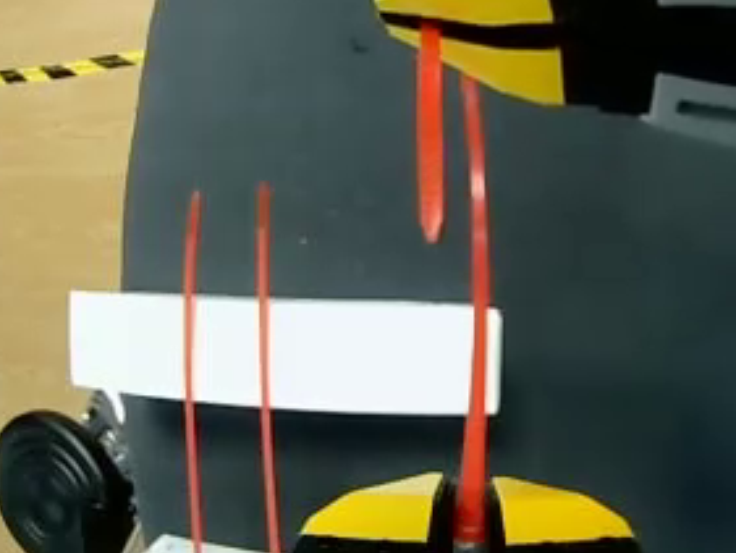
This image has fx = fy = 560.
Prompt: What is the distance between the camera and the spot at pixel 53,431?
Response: That's 32.0 in.

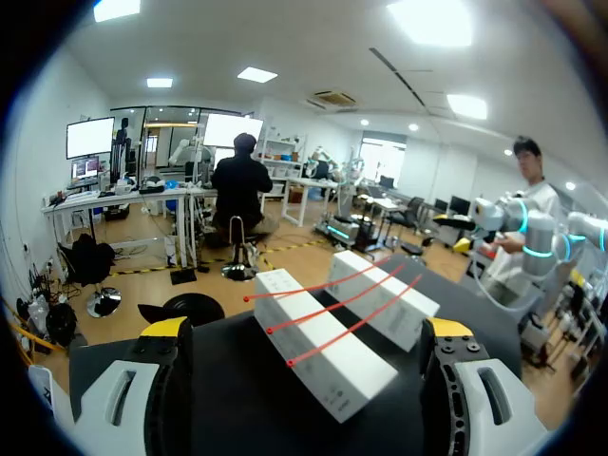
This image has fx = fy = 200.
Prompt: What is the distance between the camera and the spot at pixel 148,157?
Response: That's 147.3 in.

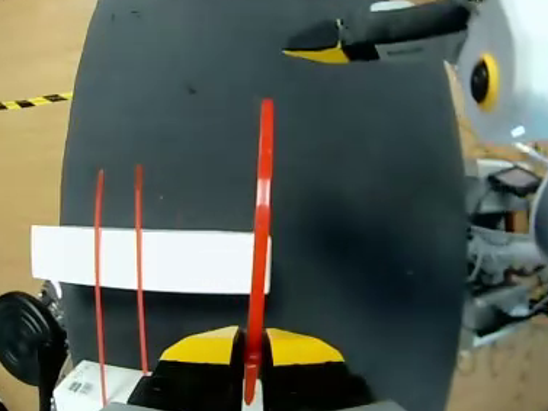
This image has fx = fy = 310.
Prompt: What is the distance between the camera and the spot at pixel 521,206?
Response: That's 44.1 in.

